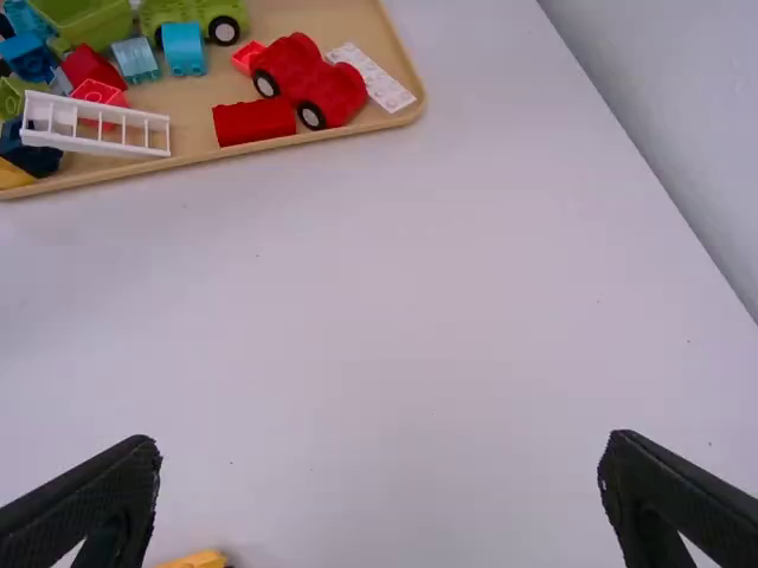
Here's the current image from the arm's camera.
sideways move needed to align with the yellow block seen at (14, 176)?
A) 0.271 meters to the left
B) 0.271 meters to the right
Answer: A
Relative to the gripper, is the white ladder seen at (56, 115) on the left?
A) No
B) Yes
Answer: B
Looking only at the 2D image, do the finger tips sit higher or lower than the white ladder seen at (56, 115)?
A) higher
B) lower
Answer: B
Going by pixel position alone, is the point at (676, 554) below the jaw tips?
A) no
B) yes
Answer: B
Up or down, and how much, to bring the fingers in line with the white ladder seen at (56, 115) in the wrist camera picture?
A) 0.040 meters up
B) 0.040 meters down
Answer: A
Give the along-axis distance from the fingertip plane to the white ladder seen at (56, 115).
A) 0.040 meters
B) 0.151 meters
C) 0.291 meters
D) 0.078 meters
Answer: C
